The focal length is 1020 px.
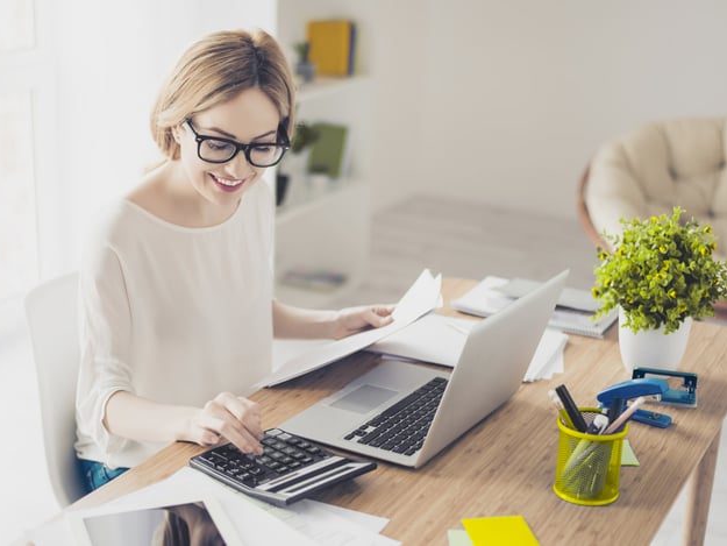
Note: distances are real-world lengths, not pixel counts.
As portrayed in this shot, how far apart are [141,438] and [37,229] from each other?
2.31 metres

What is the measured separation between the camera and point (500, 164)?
564 cm

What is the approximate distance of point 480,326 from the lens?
4.32 feet

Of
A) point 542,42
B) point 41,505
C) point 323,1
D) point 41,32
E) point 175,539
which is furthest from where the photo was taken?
point 542,42

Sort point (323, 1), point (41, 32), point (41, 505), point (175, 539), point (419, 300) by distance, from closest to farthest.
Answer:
point (175, 539)
point (419, 300)
point (41, 505)
point (41, 32)
point (323, 1)

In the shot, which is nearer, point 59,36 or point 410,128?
point 59,36

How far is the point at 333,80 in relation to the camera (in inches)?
156

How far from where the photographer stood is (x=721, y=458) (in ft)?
9.84

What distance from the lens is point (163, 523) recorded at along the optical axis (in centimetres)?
118

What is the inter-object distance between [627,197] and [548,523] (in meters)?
2.46

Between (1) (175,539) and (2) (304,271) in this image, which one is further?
(2) (304,271)

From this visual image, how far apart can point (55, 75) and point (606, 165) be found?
1965 mm

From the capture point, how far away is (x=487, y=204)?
573 centimetres

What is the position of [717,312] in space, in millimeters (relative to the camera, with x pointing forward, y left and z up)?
(3192, -1110, -124)

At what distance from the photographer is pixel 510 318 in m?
1.40

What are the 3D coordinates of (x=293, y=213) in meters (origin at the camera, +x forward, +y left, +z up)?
(3.79, 0.26, 0.22)

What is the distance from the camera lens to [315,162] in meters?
4.08

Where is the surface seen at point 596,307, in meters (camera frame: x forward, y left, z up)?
(1.98, -0.45, -0.07)

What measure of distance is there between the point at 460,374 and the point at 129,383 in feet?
1.76

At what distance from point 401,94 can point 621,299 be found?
390 cm

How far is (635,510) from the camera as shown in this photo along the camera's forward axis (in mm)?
1313

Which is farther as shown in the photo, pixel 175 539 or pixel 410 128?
pixel 410 128

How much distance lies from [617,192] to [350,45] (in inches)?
48.8
